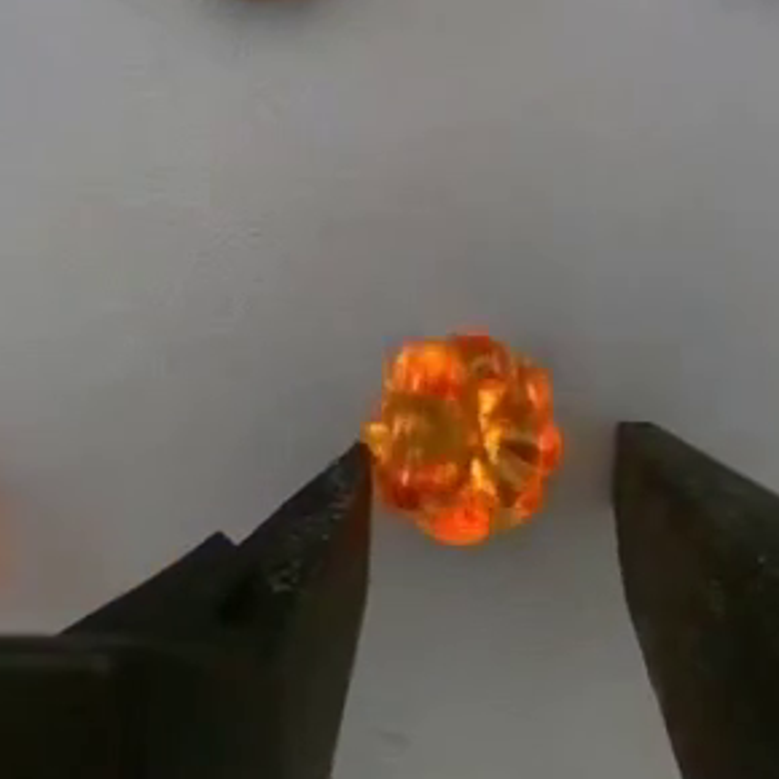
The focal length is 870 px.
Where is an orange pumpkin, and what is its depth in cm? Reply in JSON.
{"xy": [463, 436], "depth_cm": 9.7}
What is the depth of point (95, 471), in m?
0.11
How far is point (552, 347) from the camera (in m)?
0.11
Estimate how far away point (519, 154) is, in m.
0.11
